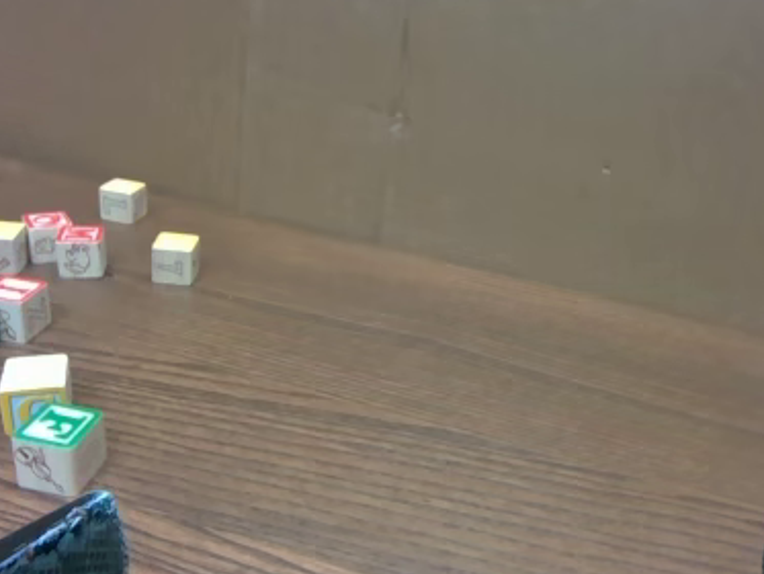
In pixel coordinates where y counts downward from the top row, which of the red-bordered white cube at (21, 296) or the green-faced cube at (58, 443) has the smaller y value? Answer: The red-bordered white cube
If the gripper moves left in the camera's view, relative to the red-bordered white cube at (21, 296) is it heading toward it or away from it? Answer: Toward it
